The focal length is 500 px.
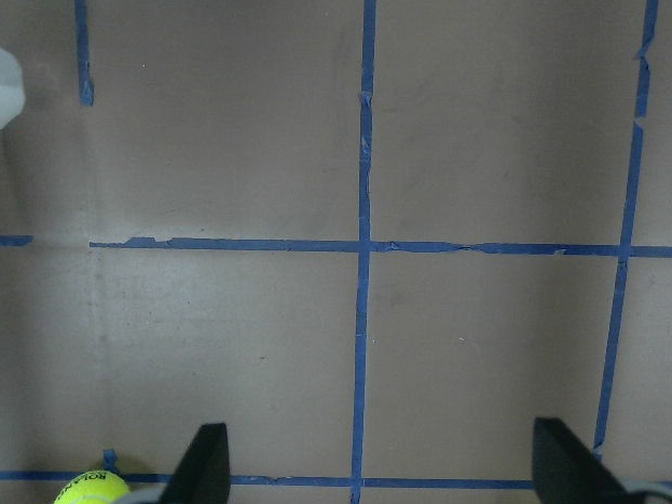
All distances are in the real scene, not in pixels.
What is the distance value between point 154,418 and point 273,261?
0.196 meters

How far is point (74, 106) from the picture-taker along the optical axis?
43.2 centimetres

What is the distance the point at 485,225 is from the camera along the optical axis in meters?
0.446

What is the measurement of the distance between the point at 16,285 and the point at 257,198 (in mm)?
239

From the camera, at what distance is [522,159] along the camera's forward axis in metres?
0.434

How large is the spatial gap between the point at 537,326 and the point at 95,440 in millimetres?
441

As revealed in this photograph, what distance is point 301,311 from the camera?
0.464 metres

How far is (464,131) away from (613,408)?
305 millimetres

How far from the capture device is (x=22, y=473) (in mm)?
501

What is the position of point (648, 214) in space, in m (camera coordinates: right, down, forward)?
(0.281, -0.034, 0.442)

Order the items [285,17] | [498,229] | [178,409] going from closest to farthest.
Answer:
[285,17] < [498,229] < [178,409]

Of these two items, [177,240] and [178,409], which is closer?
[177,240]

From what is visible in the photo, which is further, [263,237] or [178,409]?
[178,409]

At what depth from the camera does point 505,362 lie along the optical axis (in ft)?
1.544

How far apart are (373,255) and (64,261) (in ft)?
0.927

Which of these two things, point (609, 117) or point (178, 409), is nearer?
point (609, 117)

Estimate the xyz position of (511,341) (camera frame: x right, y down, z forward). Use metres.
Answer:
(0.165, 0.084, 0.467)

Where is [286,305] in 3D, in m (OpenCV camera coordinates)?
(-0.046, 0.050, 0.463)

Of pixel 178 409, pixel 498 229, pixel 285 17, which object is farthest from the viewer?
pixel 178 409

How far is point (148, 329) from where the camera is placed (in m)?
0.470

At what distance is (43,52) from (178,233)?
0.619ft

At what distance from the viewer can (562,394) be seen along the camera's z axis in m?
0.476

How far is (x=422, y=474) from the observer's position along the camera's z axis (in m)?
0.495
